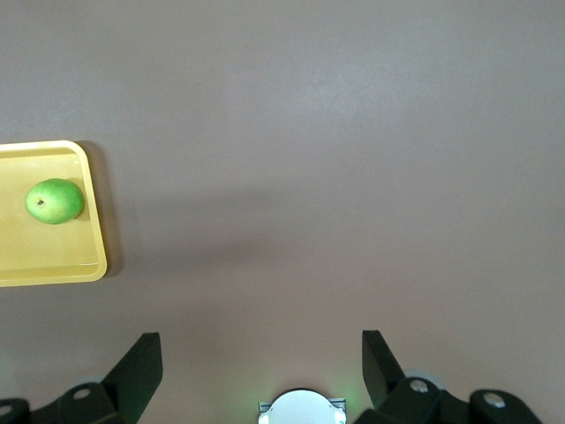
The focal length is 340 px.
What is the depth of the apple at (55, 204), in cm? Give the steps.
Real size ≈ 7.8 cm
Opposite edges: (47, 179), (61, 223)
Size in the image = √((61 − 47)² + (223 − 179)²) = 46 px
Distance from the camera = focal length × real size ÷ size in the image = 340 × 7.8 ÷ 46 = 57.7 cm
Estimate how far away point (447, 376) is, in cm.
71.5
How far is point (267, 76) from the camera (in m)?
0.587
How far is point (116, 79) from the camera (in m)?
0.592
